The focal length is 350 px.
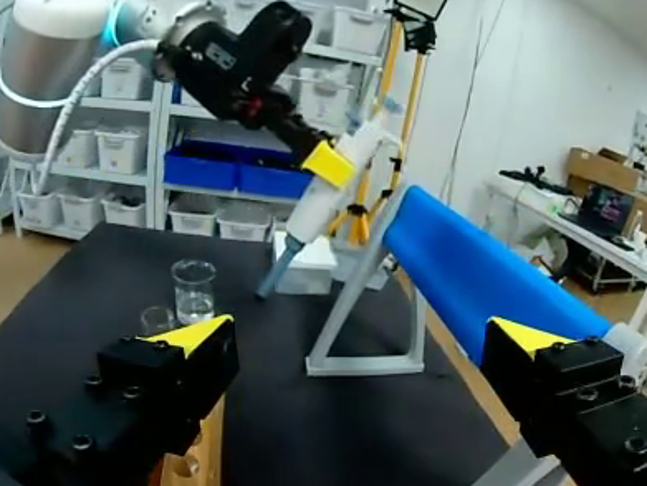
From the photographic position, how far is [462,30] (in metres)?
2.093

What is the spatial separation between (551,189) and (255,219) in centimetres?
193.1

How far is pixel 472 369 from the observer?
1.626 metres

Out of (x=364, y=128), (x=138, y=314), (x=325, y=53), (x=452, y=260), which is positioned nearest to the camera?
(x=452, y=260)

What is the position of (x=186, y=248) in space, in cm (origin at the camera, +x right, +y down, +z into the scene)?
(-29.4, 1.8, 70.9)

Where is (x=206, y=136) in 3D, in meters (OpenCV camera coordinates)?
(-0.833, -0.717, 2.261)

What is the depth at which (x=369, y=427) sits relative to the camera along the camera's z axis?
0.368m

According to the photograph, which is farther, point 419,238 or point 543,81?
point 543,81

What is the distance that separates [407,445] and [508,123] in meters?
2.793

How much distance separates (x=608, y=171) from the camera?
2.333 metres

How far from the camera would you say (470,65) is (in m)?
2.212

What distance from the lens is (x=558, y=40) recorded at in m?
2.161

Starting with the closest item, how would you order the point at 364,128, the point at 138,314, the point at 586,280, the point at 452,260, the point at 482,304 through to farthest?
the point at 482,304 < the point at 452,260 < the point at 364,128 < the point at 138,314 < the point at 586,280

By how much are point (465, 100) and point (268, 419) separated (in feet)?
8.524

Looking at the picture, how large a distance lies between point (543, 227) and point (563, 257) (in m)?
0.413

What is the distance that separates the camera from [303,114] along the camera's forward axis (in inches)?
69.42

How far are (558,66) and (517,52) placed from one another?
50.6 centimetres

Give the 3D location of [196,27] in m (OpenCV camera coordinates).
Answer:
(-0.117, -0.182, 0.248)

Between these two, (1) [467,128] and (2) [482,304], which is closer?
(2) [482,304]

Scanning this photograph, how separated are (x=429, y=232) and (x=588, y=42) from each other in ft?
11.651

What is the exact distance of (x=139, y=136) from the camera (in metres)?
1.722

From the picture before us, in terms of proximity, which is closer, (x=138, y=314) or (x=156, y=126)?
(x=138, y=314)

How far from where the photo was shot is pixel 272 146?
2.361 metres
